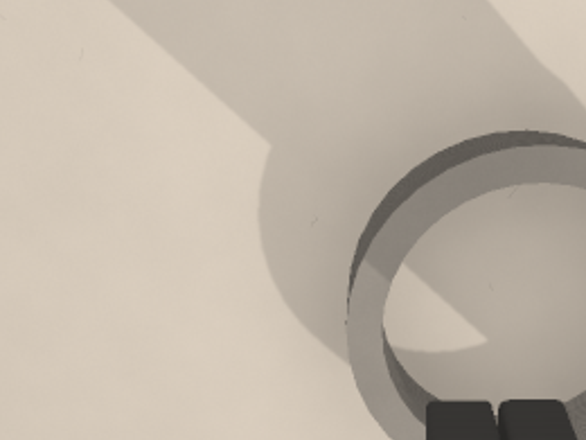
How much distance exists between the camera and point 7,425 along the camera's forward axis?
0.230 metres

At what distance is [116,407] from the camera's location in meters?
0.226

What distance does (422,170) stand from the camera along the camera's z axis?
0.191 meters

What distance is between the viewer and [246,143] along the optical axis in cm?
20.2

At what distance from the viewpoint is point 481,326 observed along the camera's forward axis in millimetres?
210

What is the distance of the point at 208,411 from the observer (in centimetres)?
22.4

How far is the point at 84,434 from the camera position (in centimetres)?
22.9
